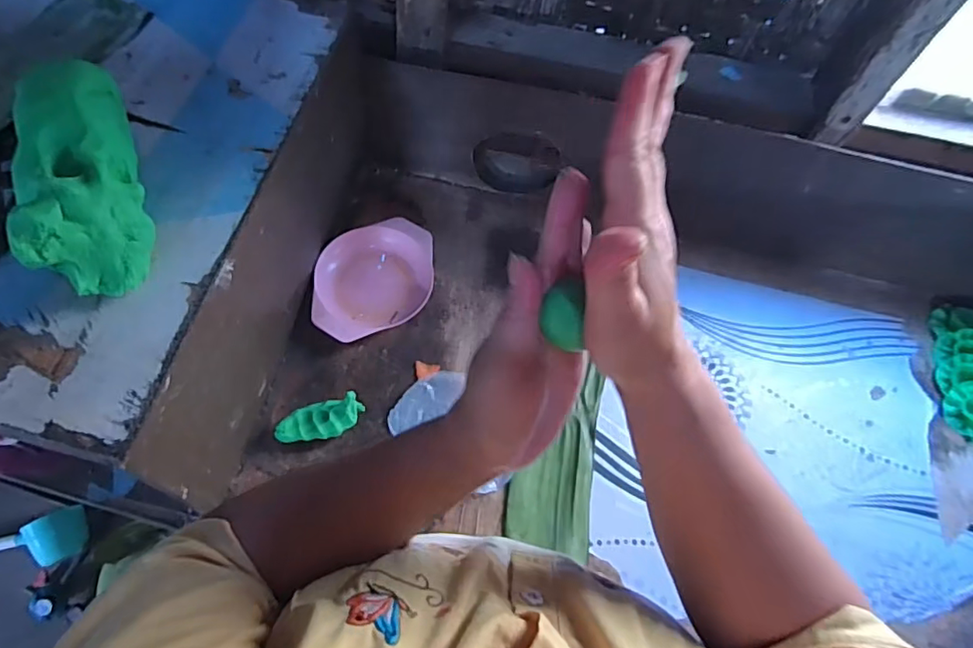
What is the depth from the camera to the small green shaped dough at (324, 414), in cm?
62.6
